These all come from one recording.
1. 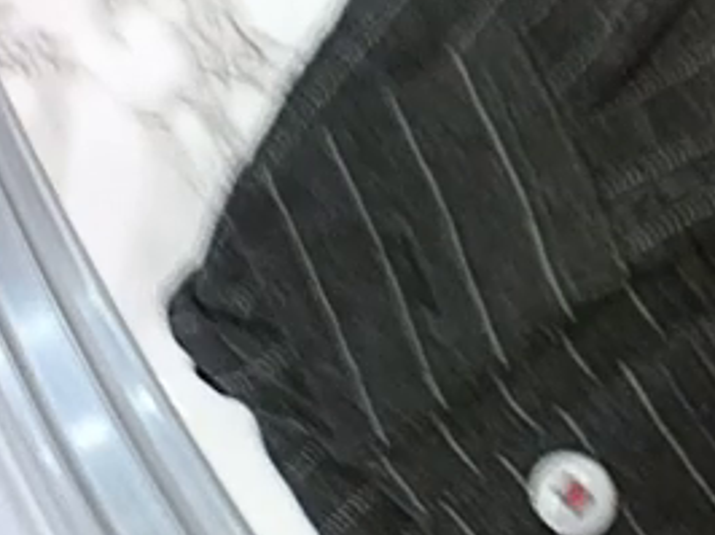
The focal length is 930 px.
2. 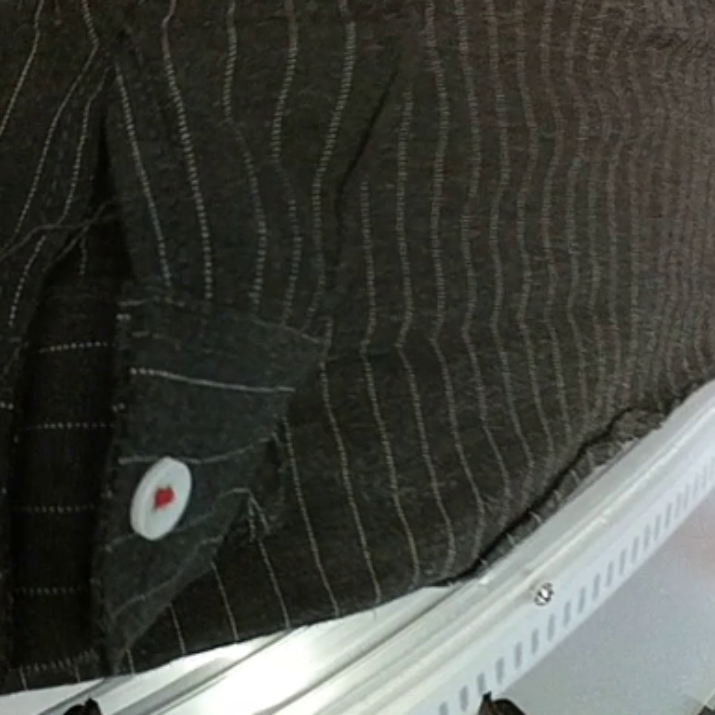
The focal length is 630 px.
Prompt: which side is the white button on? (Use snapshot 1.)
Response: Right

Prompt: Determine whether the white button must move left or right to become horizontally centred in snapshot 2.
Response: Right

